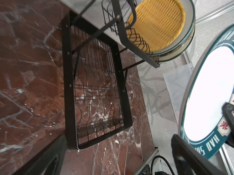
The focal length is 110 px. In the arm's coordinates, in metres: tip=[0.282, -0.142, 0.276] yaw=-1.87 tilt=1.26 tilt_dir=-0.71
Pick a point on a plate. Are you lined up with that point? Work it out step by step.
Plate: pixel (213, 88)
Spot straight below the gripper: (25, 149)
Offset right in the picture: about 0.137 m
Offset up in the picture: about 0.078 m
Picture right, in the arm's axes = (cos(yaw), sin(yaw)) = (cos(-1.87), sin(-1.87)) = (-0.295, -0.956)
Picture up, in the arm's axes = (-sin(yaw), cos(yaw)) = (0.956, -0.295)
Move = offset right * picture right + offset up * picture up = 0.137 * (-0.295, -0.956) + 0.078 * (0.956, -0.295) = (0.034, -0.154) m
Target = tip + move = (0.282, -0.142) + (0.034, -0.154) = (0.316, -0.296) m
Length of the move = sqrt(0.034^2 + (-0.154)^2) = 0.158 m
Lined up (within 0.02 m)? 0.158 >= 0.02, so no
